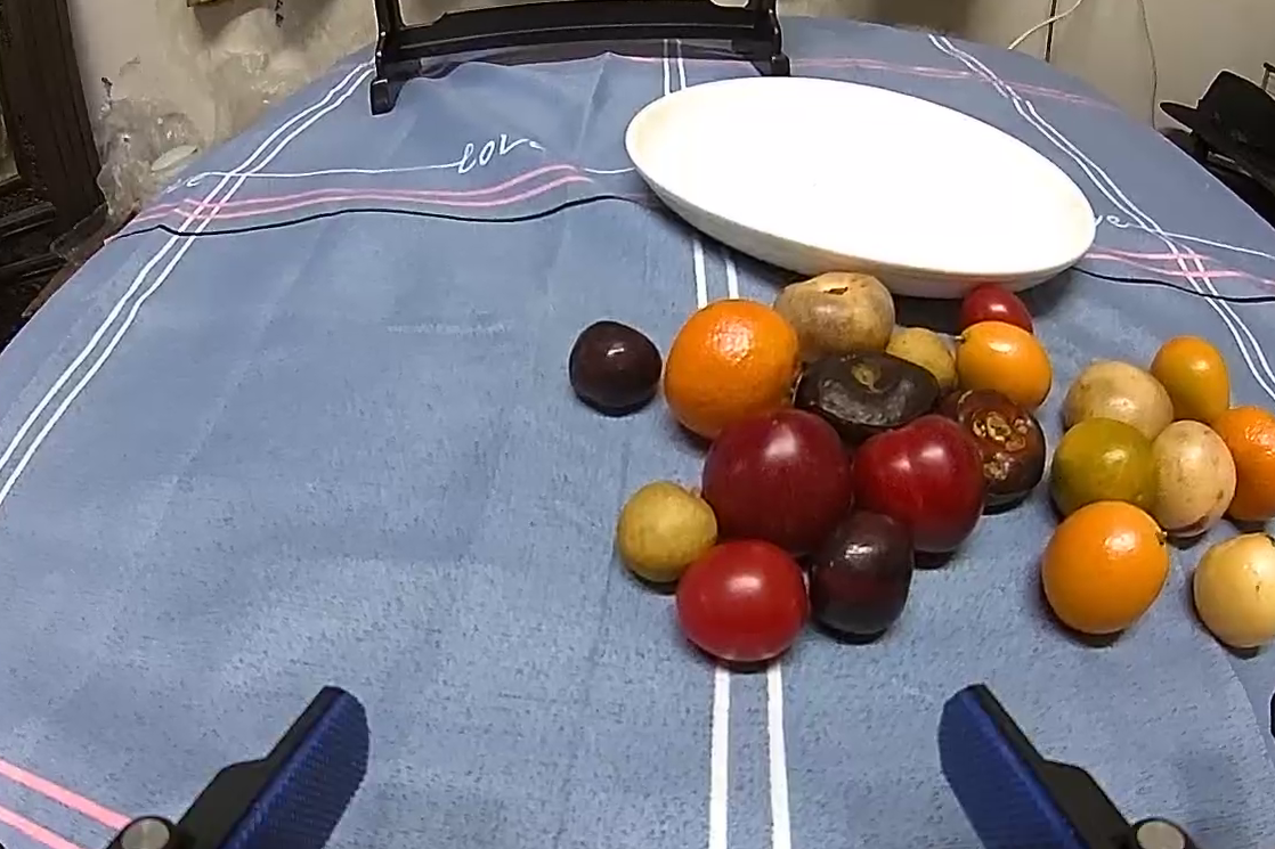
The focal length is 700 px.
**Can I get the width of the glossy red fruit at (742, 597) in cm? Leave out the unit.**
3.3

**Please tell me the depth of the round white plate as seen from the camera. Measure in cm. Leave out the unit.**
36.2

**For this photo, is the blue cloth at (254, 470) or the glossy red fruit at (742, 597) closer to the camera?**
glossy red fruit

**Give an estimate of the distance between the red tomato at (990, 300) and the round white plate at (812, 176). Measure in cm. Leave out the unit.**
16.0

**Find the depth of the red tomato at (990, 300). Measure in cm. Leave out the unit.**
24.7

